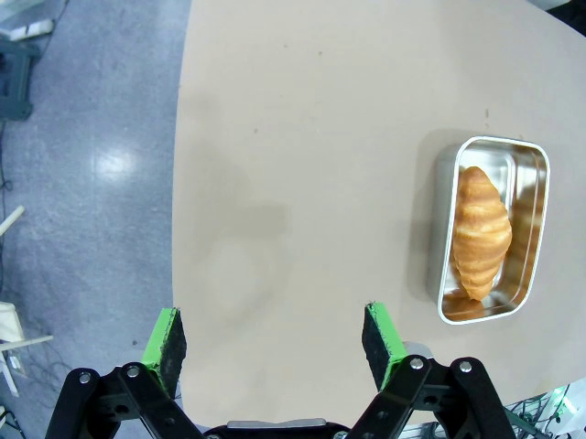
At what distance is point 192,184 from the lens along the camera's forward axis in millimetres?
303

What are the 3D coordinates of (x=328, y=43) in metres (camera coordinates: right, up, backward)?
(0.033, 0.170, -0.280)

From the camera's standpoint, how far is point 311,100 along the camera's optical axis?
0.292 m

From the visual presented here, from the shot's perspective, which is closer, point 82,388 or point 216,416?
point 82,388

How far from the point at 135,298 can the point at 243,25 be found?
123.0 centimetres

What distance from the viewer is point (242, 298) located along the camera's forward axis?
33.5 cm

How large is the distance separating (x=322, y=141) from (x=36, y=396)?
7.163ft

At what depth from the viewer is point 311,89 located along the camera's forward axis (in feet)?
0.950

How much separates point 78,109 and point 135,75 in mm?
270

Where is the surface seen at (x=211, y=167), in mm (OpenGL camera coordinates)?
(-76, 53, -301)

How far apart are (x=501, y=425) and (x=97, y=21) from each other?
1.468m

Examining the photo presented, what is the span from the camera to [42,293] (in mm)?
1201

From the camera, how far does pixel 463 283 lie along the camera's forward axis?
330mm

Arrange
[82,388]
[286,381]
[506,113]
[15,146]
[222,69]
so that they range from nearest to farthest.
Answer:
[82,388], [222,69], [506,113], [286,381], [15,146]

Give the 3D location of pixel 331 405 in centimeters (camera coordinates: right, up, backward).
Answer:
(5.0, -23.3, -38.1)

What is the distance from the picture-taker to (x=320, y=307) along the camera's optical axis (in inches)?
13.51

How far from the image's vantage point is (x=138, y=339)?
4.185 feet

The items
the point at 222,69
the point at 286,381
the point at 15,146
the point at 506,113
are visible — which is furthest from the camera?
the point at 15,146

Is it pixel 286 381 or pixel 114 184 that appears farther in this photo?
pixel 114 184

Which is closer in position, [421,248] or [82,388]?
[82,388]

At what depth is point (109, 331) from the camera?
1260 mm

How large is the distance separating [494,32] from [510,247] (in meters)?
0.251

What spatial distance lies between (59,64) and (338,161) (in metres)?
1.314
